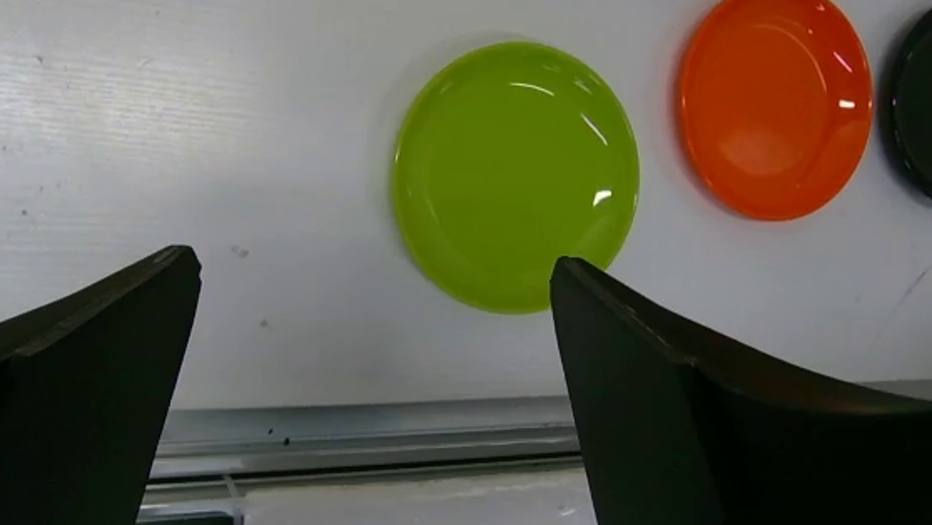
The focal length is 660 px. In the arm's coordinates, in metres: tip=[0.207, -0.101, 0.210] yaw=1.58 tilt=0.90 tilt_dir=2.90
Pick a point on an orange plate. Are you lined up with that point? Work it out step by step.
Orange plate: at (774, 76)
Going straight down, the gripper lands at: (274, 216)
Offset right in the image ≈ 0.318 m
Offset up in the image ≈ 0.088 m
Image right, in the arm's axes = (cos(yaw), sin(yaw)) = (cos(1.58), sin(1.58)) = (-0.009, 1.000)
Image up, in the arm's axes = (-sin(yaw), cos(yaw)) = (-1.000, -0.009)
Move = offset right × image right + offset up × image up = 0.318 × (-0.009, 1.000) + 0.088 × (-1.000, -0.009) = (-0.091, 0.317) m
New position = tip + move = (0.207, -0.101) + (-0.091, 0.317) = (0.116, 0.216) m
Distance to move = √((-0.091)² + 0.317²) = 0.330 m
Lined up (within 0.02 m)? 0.330 ≥ 0.02, so no
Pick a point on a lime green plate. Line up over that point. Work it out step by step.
Lime green plate: at (515, 176)
Going straight down, the gripper lands at: (274, 216)
Offset right in the image ≈ 0.134 m
Offset up in the image ≈ 0.022 m
Image right, in the arm's axes = (cos(yaw), sin(yaw)) = (cos(1.58), sin(1.58)) = (-0.009, 1.000)
Image up, in the arm's axes = (-sin(yaw), cos(yaw)) = (-1.000, -0.009)
Move = offset right × image right + offset up × image up = 0.134 × (-0.009, 1.000) + 0.022 × (-1.000, -0.009) = (-0.023, 0.134) m
New position = tip + move = (0.207, -0.101) + (-0.023, 0.134) = (0.184, 0.033) m
Distance to move = √((-0.023)² + 0.134²) = 0.136 m
Lined up already (within 0.02 m)? 0.136 ≥ 0.02, so no
